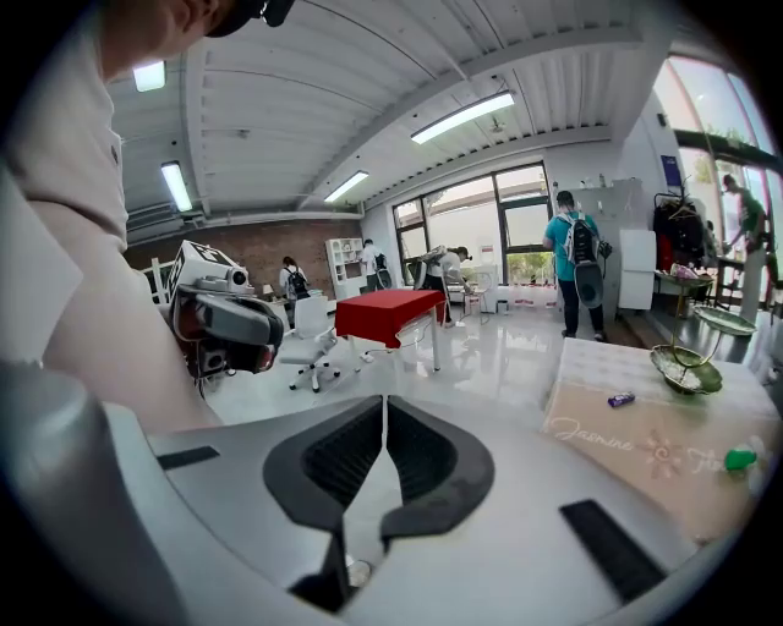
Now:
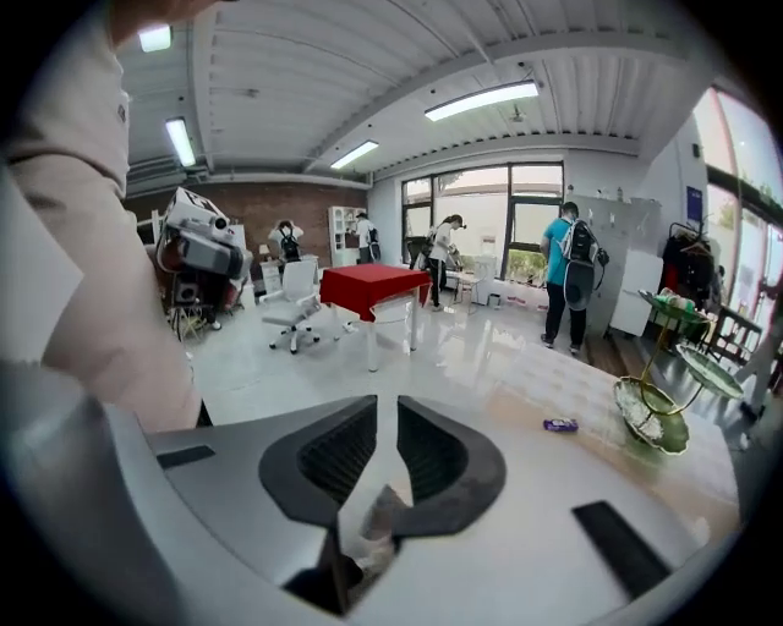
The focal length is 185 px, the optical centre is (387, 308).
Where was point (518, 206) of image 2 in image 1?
[507, 211]
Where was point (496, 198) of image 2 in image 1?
[485, 208]
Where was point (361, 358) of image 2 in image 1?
[389, 387]
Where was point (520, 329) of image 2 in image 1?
[533, 330]
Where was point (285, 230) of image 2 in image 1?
[291, 268]
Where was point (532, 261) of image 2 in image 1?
[530, 261]
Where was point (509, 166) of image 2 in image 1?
[493, 175]
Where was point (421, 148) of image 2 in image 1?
[408, 172]
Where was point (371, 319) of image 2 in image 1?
[397, 346]
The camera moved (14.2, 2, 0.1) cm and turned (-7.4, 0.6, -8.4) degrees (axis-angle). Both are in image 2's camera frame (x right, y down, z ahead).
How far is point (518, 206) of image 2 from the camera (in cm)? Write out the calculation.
In image 1: (507, 211)
Lens distortion: too large to triangulate
Depth by eye ~ 263.6 cm
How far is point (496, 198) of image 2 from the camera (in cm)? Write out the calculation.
In image 1: (485, 208)
Lens distortion: too large to triangulate
Depth by eye ~ 285.9 cm
